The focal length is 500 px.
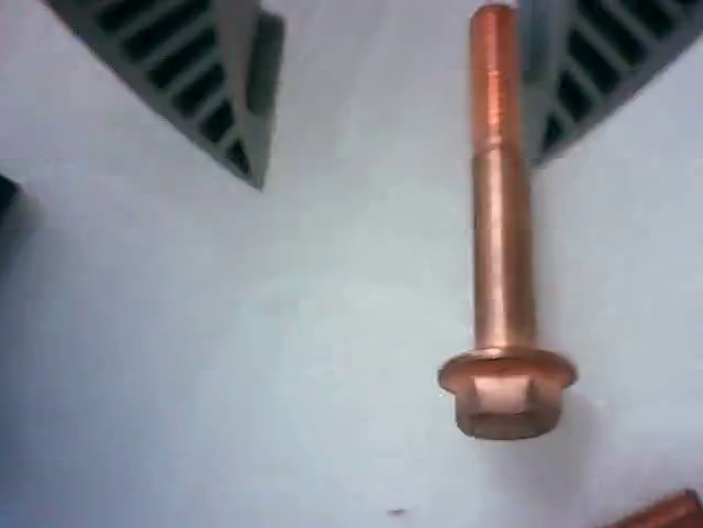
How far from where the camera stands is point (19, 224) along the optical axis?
16.4cm

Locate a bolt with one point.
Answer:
(502,243)
